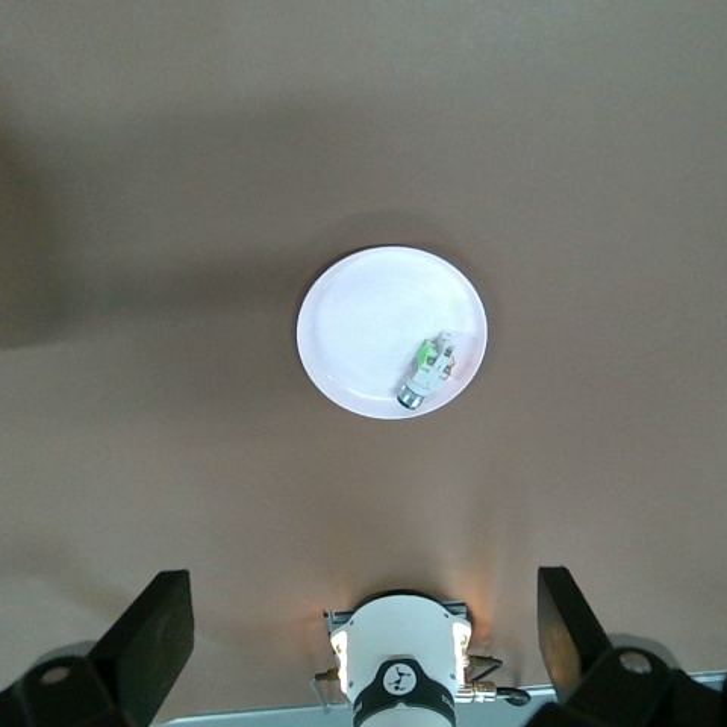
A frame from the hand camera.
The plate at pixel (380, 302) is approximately 184 millimetres in width.
